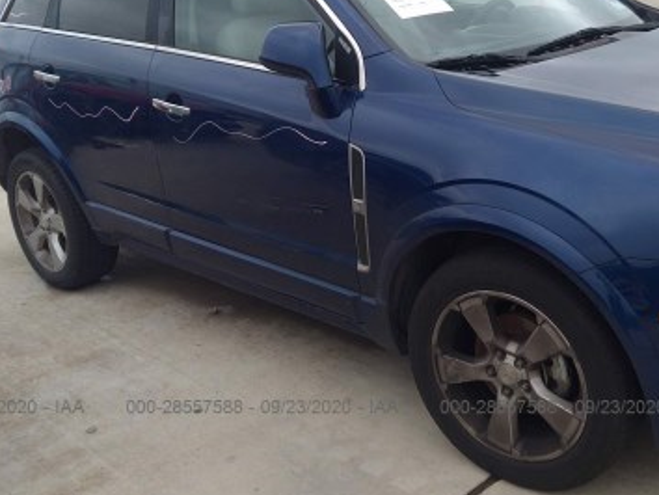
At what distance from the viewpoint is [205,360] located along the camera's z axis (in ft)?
12.9

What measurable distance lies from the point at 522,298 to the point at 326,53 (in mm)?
1038

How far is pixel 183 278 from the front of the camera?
484 centimetres

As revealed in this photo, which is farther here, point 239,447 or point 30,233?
point 30,233

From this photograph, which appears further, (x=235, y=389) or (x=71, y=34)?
(x=71, y=34)

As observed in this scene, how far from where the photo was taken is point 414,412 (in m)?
3.37

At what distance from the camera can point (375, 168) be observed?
9.54 ft

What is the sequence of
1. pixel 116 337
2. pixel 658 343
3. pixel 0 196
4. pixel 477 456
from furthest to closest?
pixel 0 196
pixel 116 337
pixel 477 456
pixel 658 343

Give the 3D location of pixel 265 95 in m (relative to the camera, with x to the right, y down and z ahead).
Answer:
(-0.22, -0.53, 3.27)

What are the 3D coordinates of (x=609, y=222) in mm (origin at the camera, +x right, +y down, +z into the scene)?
(715, -63, 2348)

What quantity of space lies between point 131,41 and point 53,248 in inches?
52.2

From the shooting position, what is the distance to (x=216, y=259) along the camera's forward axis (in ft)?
12.3

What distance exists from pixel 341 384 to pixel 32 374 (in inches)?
50.8

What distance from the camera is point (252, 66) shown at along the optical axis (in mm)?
3367

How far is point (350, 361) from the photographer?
3.78 meters

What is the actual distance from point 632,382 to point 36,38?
10.8 ft

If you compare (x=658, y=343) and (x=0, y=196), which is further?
(x=0, y=196)

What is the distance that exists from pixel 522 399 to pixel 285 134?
3.85ft

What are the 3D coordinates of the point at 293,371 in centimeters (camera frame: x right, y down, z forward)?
(-14, 48, 375)

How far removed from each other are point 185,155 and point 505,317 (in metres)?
1.52

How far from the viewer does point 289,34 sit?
117 inches

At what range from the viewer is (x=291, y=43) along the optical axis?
2.96m

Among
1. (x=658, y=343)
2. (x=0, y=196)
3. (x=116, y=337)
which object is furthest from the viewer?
(x=0, y=196)
